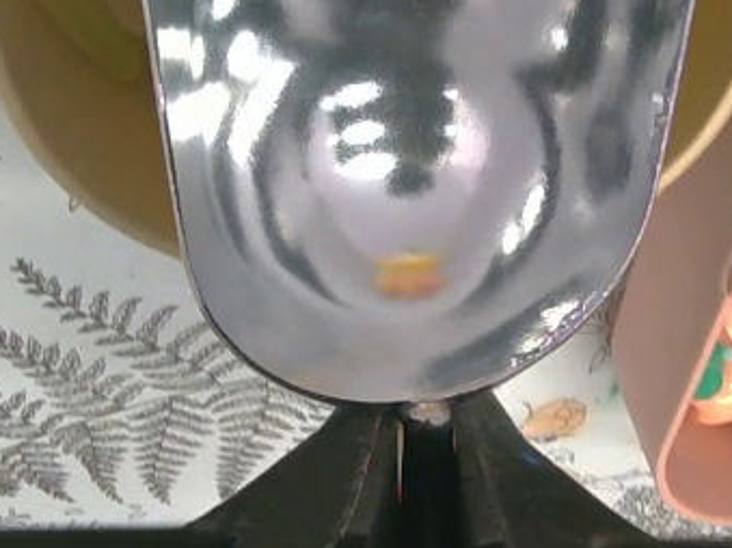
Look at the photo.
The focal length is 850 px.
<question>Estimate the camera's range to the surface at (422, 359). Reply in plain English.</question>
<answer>Somewhere near 11.0 centimetres.</answer>
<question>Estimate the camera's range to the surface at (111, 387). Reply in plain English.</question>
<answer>Somewhere near 21.0 centimetres.</answer>
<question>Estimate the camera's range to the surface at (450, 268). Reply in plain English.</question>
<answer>Somewhere near 10.4 centimetres.</answer>
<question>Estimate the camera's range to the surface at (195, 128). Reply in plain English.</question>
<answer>Somewhere near 9.3 centimetres.</answer>
